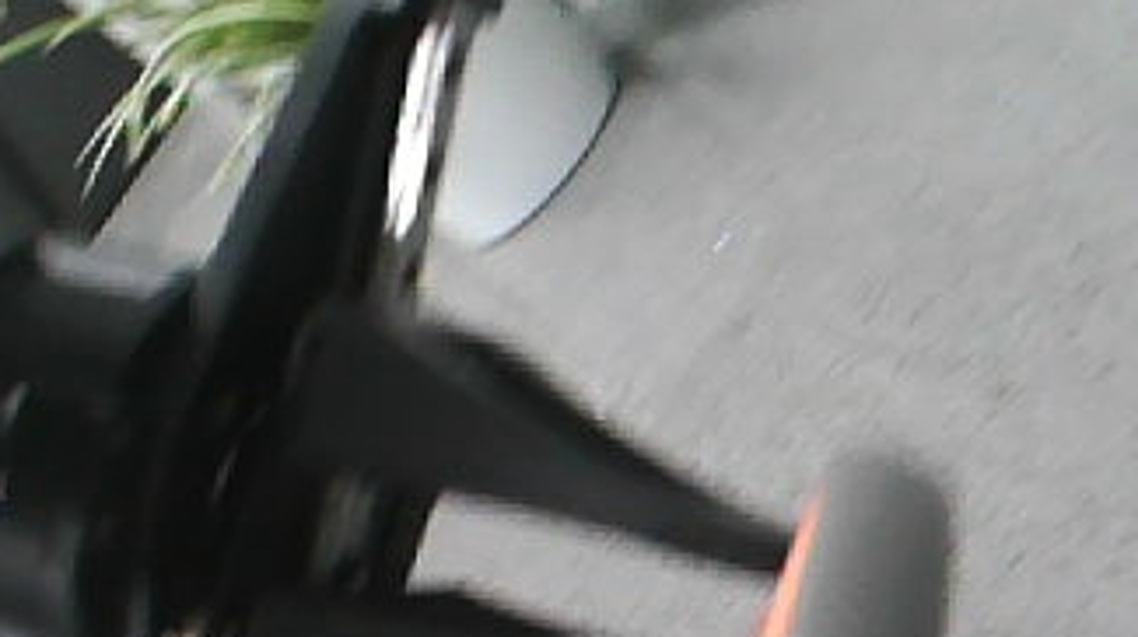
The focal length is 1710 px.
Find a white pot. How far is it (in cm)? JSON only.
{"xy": [537, 78], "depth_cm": 101.7}
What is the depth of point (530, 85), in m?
1.015
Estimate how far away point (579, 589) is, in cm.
76.4
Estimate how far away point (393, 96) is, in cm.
25.2
